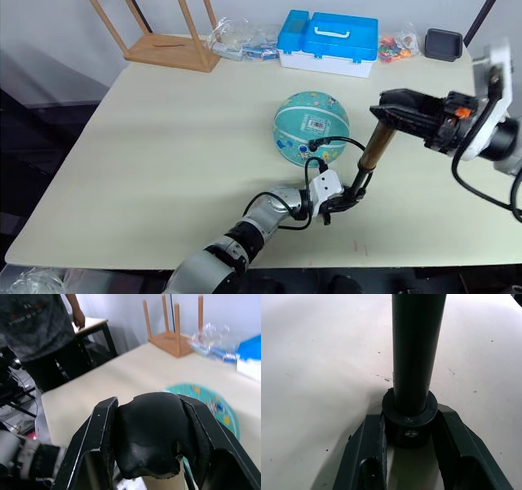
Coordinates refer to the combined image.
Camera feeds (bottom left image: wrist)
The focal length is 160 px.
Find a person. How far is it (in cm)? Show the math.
Pixel: (36, 330)
Opposite edges: (10, 348), (70, 322)
Size in the image = sqrt((70 - 10)^2 + (348 - 322)^2) = 65 px
True size ≈ 34.5 cm
Distance = focal length * true size / size in the image = 160 * 34.5 / 65 = 84.9 cm
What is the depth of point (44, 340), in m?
0.844
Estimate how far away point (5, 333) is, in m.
0.781
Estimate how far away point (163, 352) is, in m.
0.764
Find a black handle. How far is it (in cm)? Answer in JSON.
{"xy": [148, 432], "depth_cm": 6.8}
